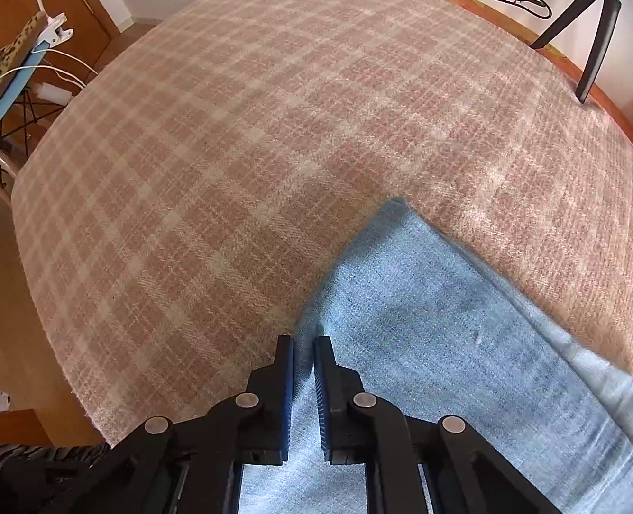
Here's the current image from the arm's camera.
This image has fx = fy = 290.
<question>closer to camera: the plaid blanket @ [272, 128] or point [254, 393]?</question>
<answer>point [254, 393]</answer>
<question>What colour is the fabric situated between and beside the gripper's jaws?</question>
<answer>The fabric is light blue.</answer>
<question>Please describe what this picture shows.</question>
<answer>A black two-jawed gripper is positioned at a piece of folded fabric that lies on a larger plaid-covered surface, with a wooden floor and some cables visible in the background.</answer>
